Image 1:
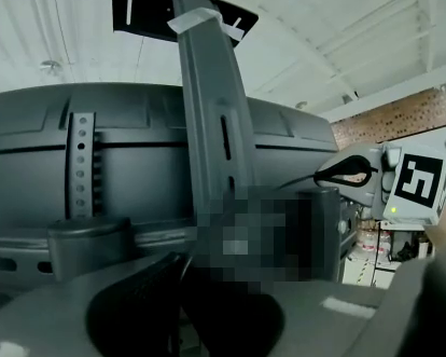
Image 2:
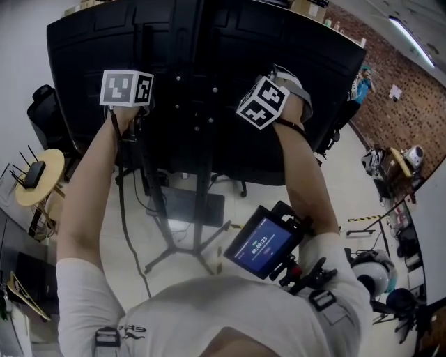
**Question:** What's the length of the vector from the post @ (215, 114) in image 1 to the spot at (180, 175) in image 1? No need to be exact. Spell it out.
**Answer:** one hundred one millimetres

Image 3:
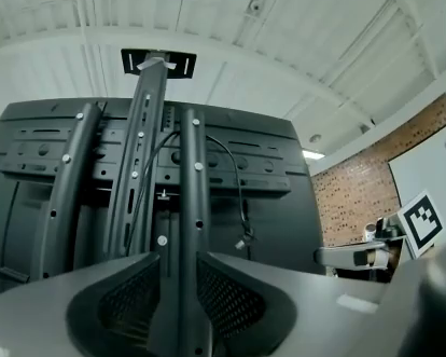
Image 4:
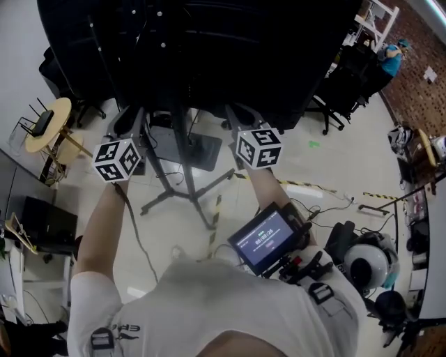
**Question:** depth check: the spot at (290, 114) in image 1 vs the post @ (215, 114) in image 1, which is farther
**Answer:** the spot at (290, 114) in image 1

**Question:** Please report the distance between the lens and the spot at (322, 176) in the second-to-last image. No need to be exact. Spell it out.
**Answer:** three thousand five hundred eighty-six millimetres

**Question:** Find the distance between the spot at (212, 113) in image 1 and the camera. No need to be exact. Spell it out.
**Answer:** one hundred forty-nine millimetres

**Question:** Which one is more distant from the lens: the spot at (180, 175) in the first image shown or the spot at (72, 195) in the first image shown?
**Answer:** the spot at (180, 175) in the first image shown

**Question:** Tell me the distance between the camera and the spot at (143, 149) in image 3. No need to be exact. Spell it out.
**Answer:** two hundred seventy-eight millimetres

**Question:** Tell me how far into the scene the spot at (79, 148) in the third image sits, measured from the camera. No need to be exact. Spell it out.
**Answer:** one hundred ninety-five millimetres

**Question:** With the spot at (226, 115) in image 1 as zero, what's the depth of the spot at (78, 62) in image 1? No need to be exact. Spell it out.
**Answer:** eight hundred thirty-three millimetres

